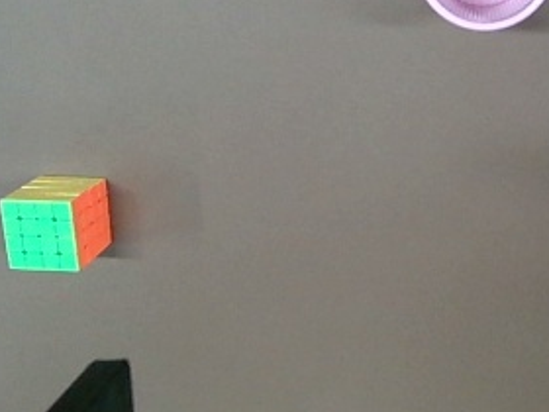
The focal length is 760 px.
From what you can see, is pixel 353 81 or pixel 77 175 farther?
pixel 77 175

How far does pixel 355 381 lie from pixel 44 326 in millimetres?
284

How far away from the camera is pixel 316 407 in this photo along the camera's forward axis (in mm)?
703

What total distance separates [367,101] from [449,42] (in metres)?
0.080

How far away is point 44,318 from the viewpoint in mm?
735

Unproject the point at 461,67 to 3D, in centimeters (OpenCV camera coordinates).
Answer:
(14.4, -10.6, 56.6)

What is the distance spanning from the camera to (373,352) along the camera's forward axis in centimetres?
67.0

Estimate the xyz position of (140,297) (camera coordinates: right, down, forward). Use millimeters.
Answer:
(-113, 77, 705)

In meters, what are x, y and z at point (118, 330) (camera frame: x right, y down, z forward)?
(-0.134, 0.108, 0.721)

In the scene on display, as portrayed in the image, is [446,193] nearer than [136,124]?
Yes

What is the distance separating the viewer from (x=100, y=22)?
2.047ft

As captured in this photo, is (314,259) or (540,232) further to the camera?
(314,259)

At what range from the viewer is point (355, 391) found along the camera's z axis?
0.688 metres

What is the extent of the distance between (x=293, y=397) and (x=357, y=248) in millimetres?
158

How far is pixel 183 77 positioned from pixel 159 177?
0.089 m

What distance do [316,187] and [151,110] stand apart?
0.485 feet

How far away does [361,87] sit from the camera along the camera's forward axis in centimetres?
59.0

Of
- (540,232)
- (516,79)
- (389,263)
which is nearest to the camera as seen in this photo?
(516,79)

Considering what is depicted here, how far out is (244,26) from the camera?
0.596 metres

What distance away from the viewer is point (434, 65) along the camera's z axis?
570mm

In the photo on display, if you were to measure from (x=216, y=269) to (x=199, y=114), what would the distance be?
13.6 centimetres

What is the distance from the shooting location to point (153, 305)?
2.309 feet

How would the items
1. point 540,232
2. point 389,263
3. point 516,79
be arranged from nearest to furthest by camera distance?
point 516,79 → point 540,232 → point 389,263
